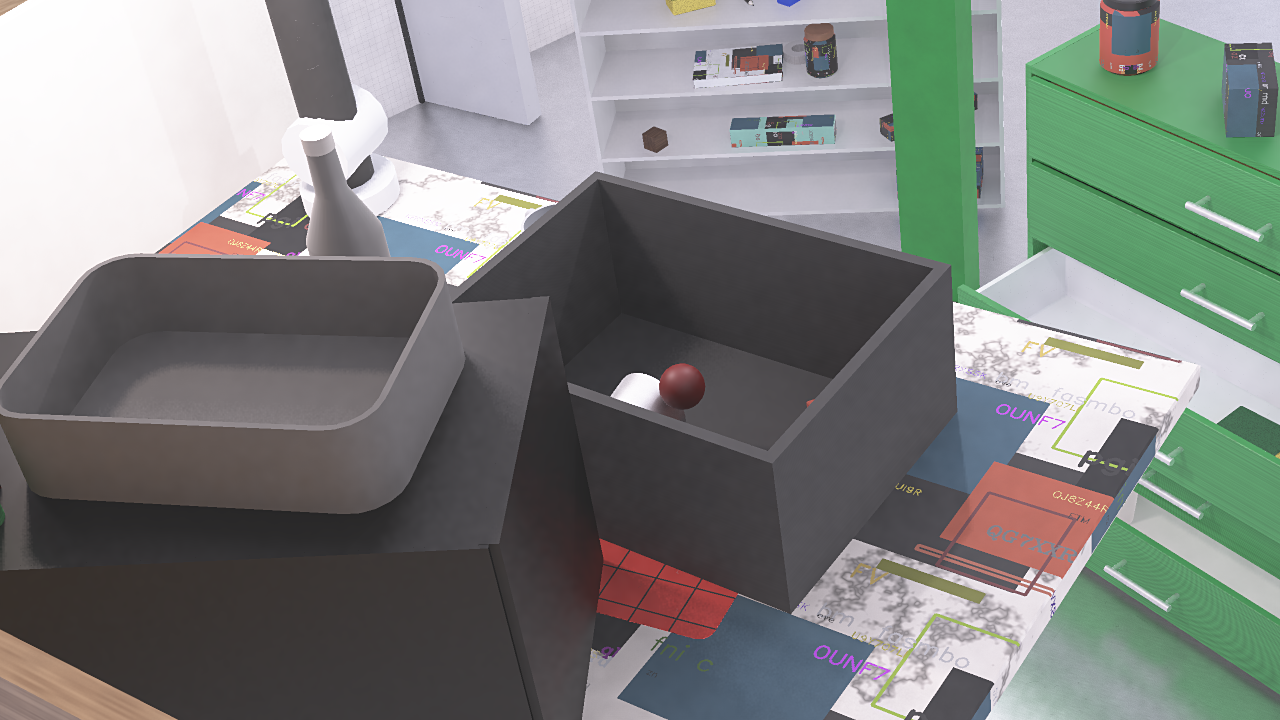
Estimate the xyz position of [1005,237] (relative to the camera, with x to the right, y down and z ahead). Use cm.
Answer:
(71.6, -24.0, 357.6)

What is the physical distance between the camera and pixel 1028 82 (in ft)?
8.650

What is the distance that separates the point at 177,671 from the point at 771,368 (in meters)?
0.707

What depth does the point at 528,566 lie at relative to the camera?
1323mm

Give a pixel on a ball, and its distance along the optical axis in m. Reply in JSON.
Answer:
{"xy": [682, 386], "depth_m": 1.663}

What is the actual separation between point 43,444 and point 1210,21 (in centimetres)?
341.2

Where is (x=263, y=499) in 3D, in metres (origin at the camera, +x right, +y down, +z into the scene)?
(-0.267, 0.099, 1.292)

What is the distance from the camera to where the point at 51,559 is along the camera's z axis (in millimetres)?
1288

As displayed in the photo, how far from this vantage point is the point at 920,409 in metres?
1.658

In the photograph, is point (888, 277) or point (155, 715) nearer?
point (155, 715)

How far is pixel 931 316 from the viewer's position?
1623 mm

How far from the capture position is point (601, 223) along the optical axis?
185.2cm

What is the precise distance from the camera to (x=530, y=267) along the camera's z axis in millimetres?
1774

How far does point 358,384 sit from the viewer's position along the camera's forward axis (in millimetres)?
1397

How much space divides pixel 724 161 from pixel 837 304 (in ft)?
7.271

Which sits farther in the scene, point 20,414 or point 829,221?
point 829,221

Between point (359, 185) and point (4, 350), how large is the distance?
698mm
